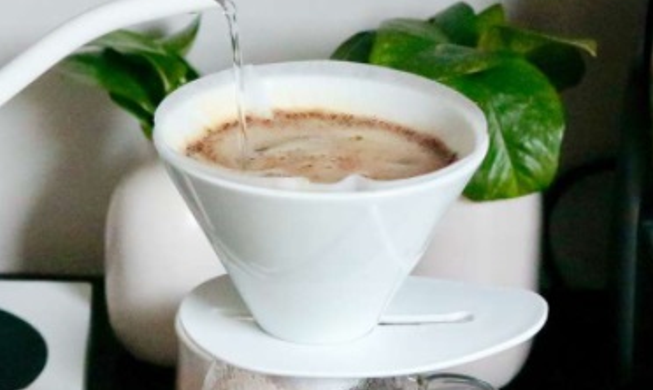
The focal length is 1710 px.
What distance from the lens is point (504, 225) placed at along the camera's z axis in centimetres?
117

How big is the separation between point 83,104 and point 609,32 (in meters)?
0.40

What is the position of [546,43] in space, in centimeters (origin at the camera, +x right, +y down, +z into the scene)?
(15, -10, 117)

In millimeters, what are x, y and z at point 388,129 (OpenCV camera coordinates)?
(32, -34, 877)

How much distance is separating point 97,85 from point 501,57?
0.29 meters

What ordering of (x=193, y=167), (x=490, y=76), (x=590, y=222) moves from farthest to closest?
1. (x=590, y=222)
2. (x=490, y=76)
3. (x=193, y=167)

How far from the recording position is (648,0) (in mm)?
1186

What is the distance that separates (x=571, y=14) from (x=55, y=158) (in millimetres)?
412

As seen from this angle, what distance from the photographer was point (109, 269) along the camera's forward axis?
121 cm

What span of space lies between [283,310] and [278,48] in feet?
1.66

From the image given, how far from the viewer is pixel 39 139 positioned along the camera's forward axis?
1324 mm

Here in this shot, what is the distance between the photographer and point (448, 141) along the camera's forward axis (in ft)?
2.79

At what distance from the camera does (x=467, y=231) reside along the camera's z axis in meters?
1.17

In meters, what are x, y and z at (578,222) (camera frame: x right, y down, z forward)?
(0.20, 0.02, 1.36)

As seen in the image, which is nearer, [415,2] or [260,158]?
[260,158]

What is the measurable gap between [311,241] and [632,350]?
411 millimetres

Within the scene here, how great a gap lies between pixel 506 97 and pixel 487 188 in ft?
0.21

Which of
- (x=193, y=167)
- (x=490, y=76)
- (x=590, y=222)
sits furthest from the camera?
(x=590, y=222)

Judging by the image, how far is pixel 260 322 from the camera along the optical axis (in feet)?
2.77

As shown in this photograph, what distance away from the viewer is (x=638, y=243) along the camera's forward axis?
1.09 metres

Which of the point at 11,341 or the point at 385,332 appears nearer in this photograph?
the point at 385,332

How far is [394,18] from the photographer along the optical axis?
4.16 feet

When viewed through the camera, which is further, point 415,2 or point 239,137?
point 415,2
